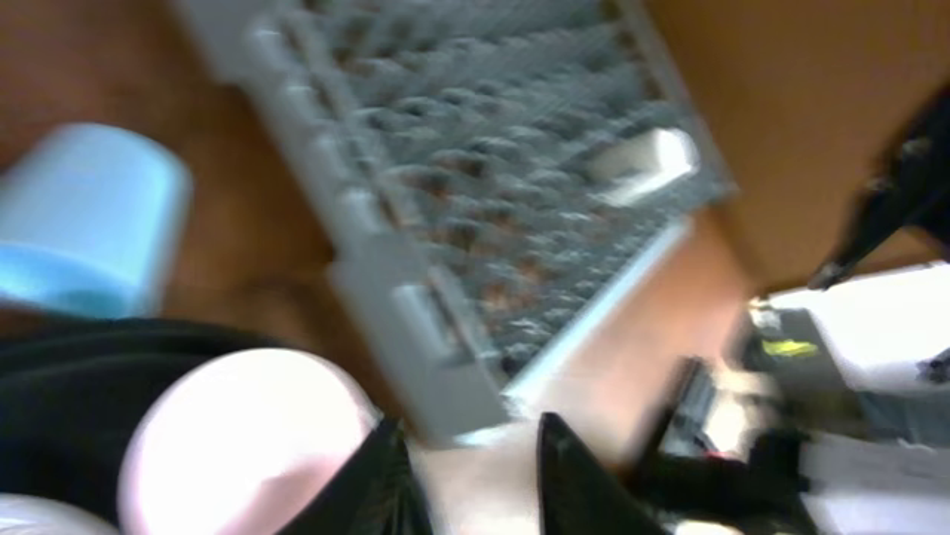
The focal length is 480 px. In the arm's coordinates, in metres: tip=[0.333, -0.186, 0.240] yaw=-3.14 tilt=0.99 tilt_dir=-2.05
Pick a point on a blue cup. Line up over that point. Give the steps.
Blue cup: pixel (97, 190)
Where the gripper would land: (225, 449)
Offset right in the image ≈ -0.091 m
Offset up in the image ≈ 0.119 m
Image right, in the arm's axes = (cos(yaw), sin(yaw)) = (cos(-3.14), sin(-3.14)) = (-1.000, -0.002)
Image up, in the arm's axes = (-sin(yaw), cos(yaw)) = (0.002, -1.000)
Move = offset right × image right + offset up × image up = -0.091 × (-1.000, -0.002) + 0.119 × (0.002, -1.000) = (0.091, -0.119) m
New position = tip + move = (0.333, -0.186) + (0.091, -0.119) = (0.424, -0.305) m
Length of the move = √(0.091² + (-0.119)²) = 0.150 m
Lined up to begin with (within 0.02 m)? 0.150 ≥ 0.02, so no
